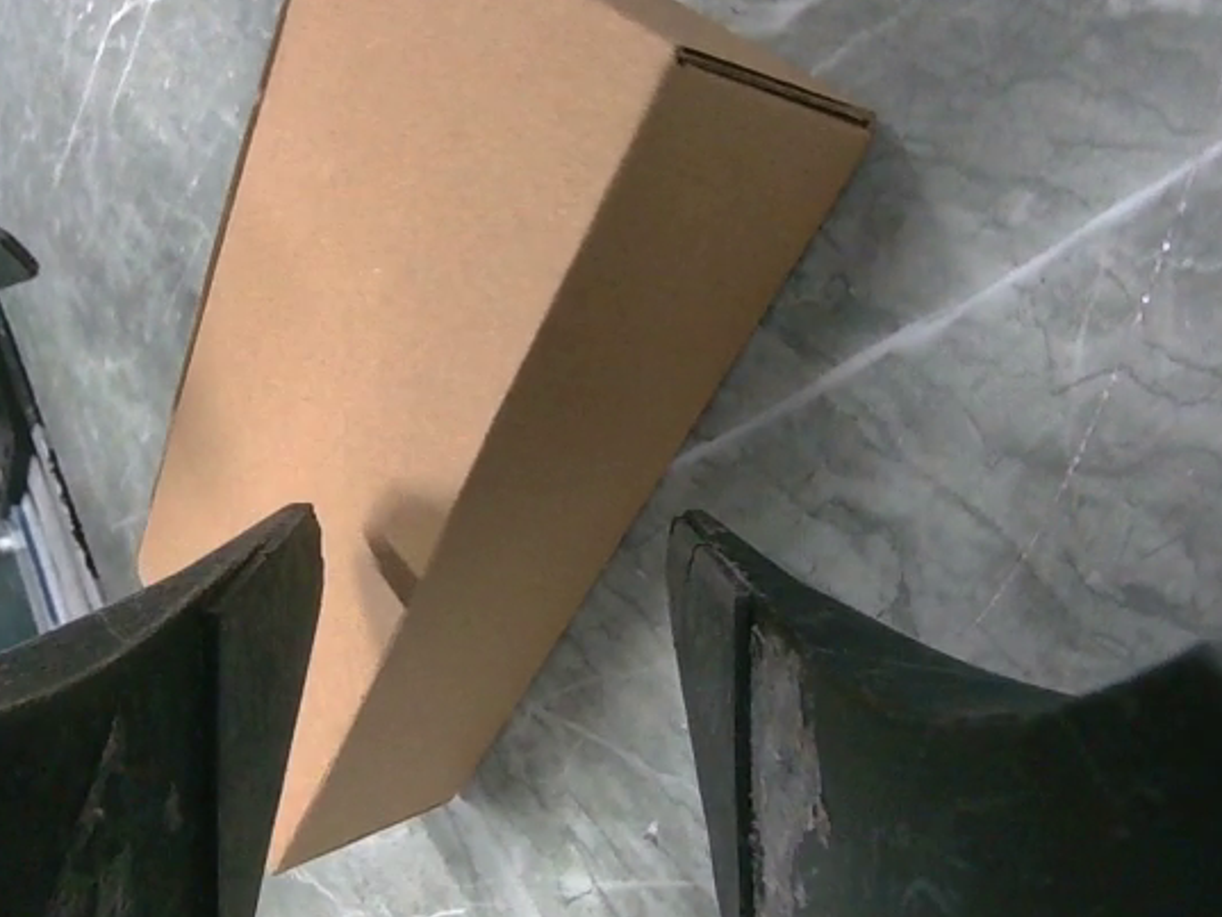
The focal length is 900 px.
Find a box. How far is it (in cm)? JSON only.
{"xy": [529, 199], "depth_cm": 12.1}
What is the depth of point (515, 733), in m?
0.208
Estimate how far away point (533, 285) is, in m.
0.121
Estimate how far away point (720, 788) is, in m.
0.109
